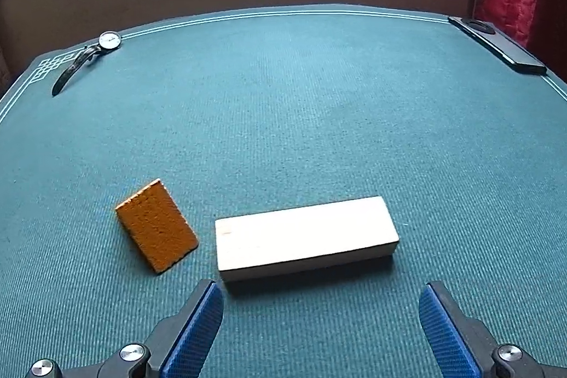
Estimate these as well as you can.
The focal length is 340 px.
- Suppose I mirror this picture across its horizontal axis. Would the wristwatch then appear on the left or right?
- left
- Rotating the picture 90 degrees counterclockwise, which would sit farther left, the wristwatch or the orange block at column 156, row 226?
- the wristwatch
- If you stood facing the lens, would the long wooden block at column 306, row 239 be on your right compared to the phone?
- yes
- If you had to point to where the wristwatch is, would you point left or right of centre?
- left
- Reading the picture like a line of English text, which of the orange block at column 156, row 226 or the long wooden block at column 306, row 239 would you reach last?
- the long wooden block
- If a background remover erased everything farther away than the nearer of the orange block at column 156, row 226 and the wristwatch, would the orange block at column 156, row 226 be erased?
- no
